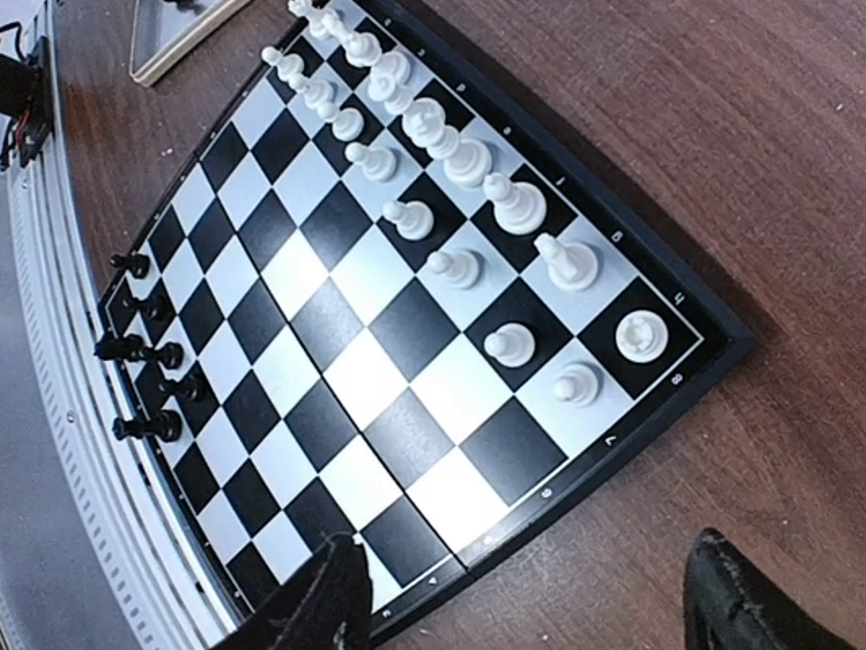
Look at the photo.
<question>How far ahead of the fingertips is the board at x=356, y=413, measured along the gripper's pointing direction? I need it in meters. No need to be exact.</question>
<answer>About 0.12 m along the axis.</answer>
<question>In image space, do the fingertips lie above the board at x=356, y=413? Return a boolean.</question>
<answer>False.</answer>
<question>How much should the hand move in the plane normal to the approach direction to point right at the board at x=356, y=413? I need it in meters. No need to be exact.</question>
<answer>It's 0.07 m left and 0.06 m down.</answer>
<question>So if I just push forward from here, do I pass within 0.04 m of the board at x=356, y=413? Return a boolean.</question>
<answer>false</answer>
